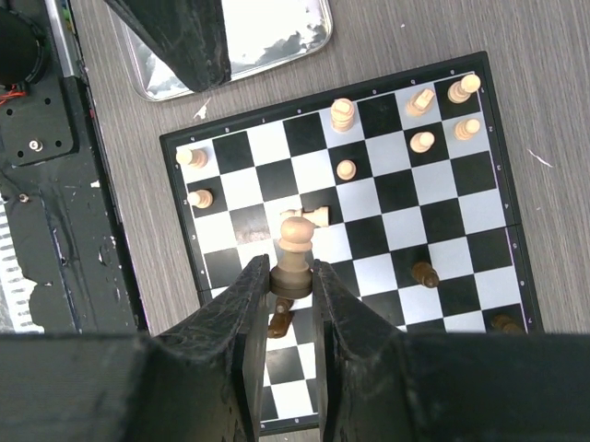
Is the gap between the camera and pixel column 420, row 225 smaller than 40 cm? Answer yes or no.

Yes.

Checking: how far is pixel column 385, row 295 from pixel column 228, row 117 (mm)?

I get 203 mm.

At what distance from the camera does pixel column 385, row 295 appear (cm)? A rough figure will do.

34 cm, roughly.

